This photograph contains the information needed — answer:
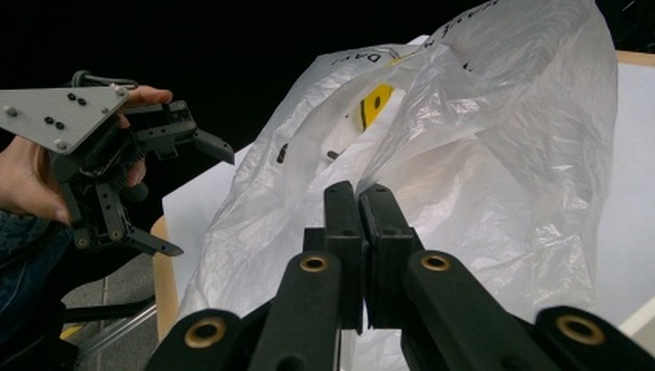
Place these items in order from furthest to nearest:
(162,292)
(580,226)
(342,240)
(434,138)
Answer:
(162,292) → (580,226) → (434,138) → (342,240)

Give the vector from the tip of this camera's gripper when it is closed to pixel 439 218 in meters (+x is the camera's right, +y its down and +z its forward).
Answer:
(0.063, 0.015, 0.101)

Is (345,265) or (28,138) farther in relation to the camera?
(28,138)

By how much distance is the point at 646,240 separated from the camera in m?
0.22

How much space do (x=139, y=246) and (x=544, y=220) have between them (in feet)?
0.94

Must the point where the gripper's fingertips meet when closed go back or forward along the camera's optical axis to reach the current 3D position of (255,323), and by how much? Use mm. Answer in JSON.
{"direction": "back", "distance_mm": 49}

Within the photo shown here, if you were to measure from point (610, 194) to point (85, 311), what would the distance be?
1.60m

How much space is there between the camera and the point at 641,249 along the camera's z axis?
218 mm

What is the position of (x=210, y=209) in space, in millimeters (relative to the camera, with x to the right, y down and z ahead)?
(-149, 31, 431)

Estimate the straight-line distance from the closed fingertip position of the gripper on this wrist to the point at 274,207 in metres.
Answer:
0.19

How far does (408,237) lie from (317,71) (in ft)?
0.86

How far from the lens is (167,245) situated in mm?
265

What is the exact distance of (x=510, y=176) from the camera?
0.22 meters

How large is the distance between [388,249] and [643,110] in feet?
1.14

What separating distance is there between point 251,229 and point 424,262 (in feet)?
0.79

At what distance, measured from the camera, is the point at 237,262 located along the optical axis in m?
0.29

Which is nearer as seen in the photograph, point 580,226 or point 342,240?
point 342,240

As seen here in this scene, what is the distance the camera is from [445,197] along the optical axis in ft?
0.71

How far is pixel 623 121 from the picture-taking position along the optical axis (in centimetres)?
29.1

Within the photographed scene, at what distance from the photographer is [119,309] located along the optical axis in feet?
4.37

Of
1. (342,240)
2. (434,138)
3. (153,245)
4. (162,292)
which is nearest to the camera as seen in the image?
(342,240)

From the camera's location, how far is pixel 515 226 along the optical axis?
21.3 cm

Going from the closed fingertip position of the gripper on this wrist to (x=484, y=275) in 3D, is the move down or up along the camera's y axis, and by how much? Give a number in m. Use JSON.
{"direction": "down", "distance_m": 0.049}

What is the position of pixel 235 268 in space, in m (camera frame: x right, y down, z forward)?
(-0.080, 0.073, 0.294)

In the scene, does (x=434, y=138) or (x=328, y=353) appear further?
(x=434, y=138)

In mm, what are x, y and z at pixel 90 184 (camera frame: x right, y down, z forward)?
(-188, 0, 265)

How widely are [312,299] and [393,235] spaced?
2.6 cm
